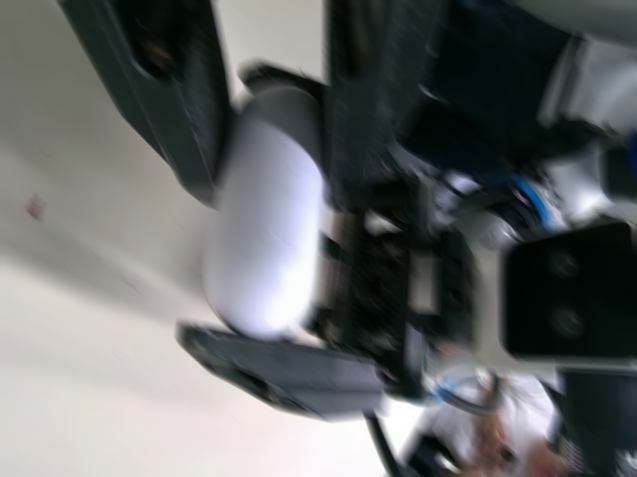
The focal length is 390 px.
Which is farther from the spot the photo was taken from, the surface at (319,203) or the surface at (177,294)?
The surface at (177,294).
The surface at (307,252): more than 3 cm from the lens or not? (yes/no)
Yes.
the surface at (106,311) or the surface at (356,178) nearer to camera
The surface at (356,178).
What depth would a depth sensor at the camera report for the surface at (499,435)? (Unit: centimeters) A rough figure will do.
107 cm.
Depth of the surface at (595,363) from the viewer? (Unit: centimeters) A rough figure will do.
11 cm.
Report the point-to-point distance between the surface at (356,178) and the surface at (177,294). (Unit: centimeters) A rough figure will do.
14 cm.
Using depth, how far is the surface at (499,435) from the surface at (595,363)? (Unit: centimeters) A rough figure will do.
118 cm.
